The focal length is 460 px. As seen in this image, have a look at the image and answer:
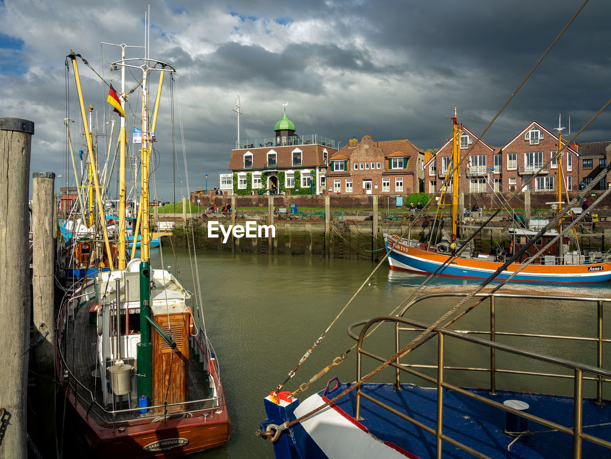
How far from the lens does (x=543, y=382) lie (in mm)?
12030

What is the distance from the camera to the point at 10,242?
13.2ft

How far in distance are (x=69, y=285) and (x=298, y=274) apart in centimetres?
1463

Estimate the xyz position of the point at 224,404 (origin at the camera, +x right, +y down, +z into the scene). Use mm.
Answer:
(-1460, 3171, 8209)

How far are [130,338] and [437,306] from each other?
1528cm

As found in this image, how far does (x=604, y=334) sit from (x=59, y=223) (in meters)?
27.5

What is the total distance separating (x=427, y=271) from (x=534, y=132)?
29.1 meters

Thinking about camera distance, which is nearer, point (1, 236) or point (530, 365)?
point (1, 236)

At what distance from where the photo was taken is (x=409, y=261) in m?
29.5

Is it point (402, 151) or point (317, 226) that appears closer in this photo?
point (317, 226)

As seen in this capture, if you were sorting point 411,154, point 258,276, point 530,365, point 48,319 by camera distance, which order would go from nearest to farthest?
1. point 48,319
2. point 530,365
3. point 258,276
4. point 411,154

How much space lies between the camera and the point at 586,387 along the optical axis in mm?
11129

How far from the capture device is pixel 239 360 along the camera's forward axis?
13.4 metres

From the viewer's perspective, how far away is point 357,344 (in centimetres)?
512

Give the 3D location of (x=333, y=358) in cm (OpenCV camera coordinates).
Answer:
(81, 374, 1324)

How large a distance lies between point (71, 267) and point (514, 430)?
19800 mm

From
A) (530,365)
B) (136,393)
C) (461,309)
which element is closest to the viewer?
(136,393)

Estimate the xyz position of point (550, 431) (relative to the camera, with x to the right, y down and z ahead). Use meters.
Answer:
(2.43, 2.01, 4.58)

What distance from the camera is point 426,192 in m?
52.7

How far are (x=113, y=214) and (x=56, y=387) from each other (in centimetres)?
2682

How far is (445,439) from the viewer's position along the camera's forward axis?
3891 millimetres

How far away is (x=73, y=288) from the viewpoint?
13.3m
